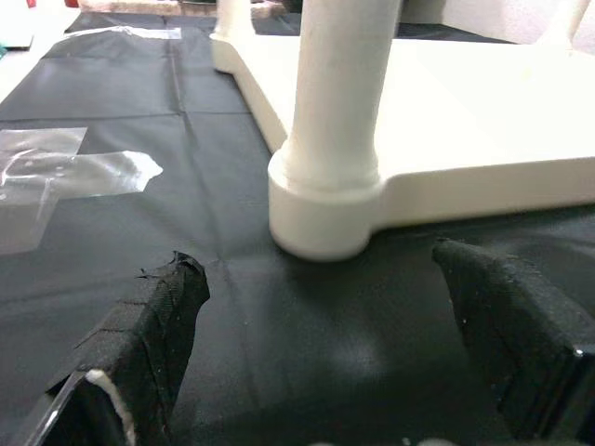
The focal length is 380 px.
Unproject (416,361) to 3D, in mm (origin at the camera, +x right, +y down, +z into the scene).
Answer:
(48, 57, 155)

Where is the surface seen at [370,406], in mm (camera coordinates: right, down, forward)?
(26, 67, 139)

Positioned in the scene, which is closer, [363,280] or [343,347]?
[343,347]

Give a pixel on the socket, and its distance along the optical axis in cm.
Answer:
[325,214], 17.0 cm

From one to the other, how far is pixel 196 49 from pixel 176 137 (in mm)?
310

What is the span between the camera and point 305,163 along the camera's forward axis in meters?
0.163

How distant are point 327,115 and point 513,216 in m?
0.169

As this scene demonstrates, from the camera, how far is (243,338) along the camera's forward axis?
0.155m

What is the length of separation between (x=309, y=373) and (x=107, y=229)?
0.443 feet

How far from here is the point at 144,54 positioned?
1.618ft

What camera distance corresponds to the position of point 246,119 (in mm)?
346

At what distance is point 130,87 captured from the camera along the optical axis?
385mm

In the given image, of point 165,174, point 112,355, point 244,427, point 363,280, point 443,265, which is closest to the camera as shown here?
point 112,355

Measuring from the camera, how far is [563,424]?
0.063m

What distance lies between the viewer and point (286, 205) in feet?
0.576

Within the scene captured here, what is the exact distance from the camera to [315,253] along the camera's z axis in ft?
0.614

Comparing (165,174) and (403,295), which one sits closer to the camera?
(403,295)

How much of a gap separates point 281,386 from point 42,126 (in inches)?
11.28
